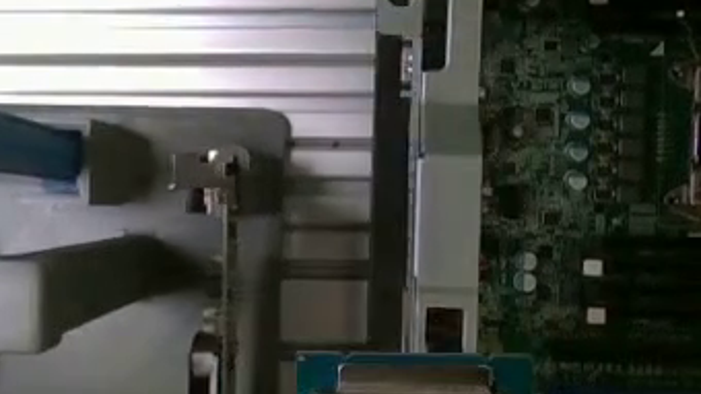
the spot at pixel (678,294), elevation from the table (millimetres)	17
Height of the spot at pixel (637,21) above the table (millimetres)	20
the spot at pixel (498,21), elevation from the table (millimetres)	17
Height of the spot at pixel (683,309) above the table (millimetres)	17
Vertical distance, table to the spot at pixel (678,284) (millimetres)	17
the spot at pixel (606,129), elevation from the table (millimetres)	17
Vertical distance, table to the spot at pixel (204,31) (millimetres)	0
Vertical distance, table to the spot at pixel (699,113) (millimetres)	18
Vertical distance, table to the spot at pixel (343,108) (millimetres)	0
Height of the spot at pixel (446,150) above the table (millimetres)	169
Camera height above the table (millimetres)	384
